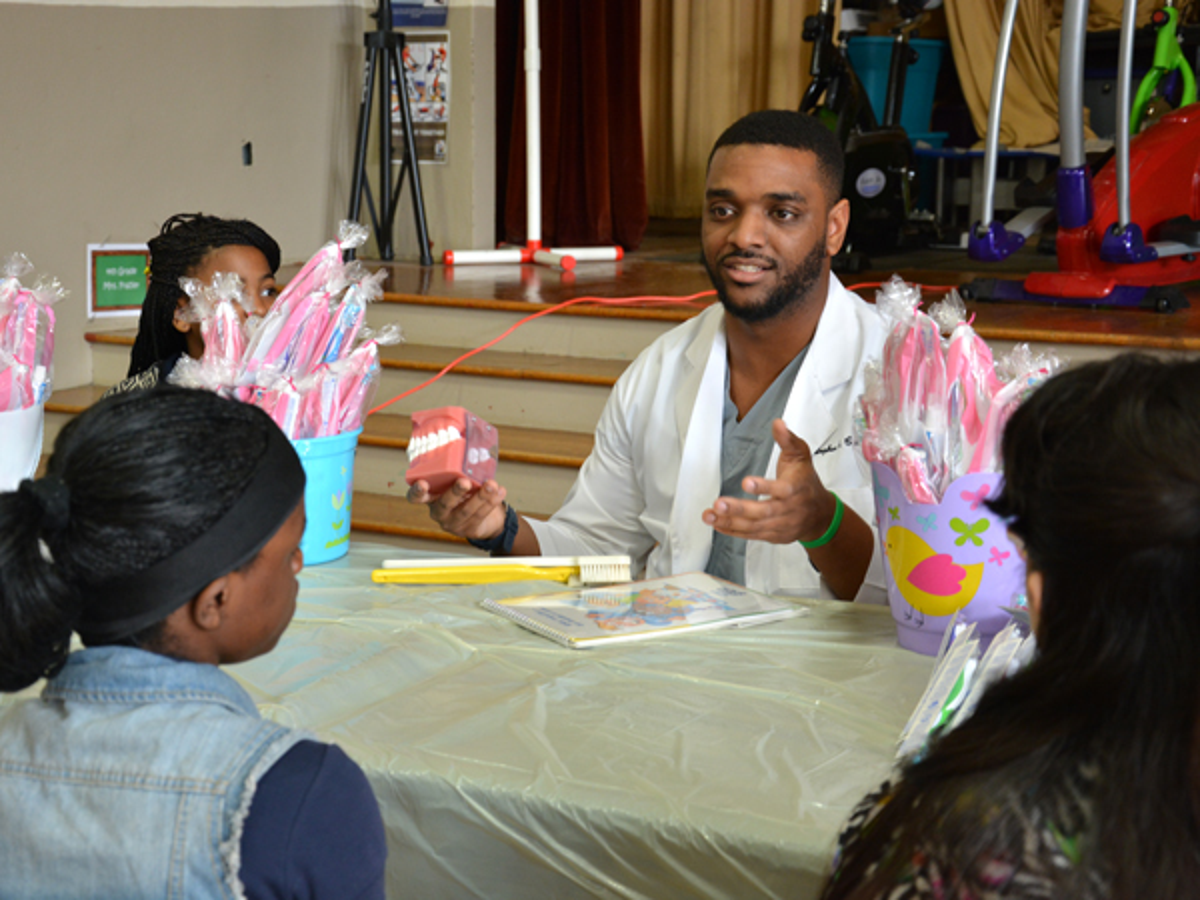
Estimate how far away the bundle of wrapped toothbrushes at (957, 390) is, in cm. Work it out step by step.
Edge pixels: (960, 298), (864, 458)
Physical size ≈ 19.2 cm
Size in pixels = sqrt((960 - 864)^2 + (458 - 298)^2) = 187 px
Focal length ≈ 1220 px
Distance from the camera = focal length * physical size / size in pixels = 1220 * 19.2 / 187 = 125.3 cm
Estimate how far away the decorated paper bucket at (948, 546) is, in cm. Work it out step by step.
Edge pixels: (985, 473), (985, 646)
Physical size ≈ 17.7 cm
Size in pixels = 646 - 473 = 173 px
Distance from the camera = focal length * physical size / size in pixels = 1220 * 17.7 / 173 = 124.8 cm
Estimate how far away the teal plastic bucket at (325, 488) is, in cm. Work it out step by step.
Edge pixels: (326, 436), (336, 559)
Physical size ≈ 16.5 cm
Size in pixels = sqrt((336 - 326)^2 + (559 - 436)^2) = 123 px
Distance from the camera = focal length * physical size / size in pixels = 1220 * 16.5 / 123 = 163.7 cm
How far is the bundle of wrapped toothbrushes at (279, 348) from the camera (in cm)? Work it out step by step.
Edge pixels: (198, 331), (399, 331)
Physical size ≈ 26.0 cm
Size in pixels = 399 - 198 = 201 px
Distance from the camera = focal length * physical size / size in pixels = 1220 * 26.0 / 201 = 157.8 cm
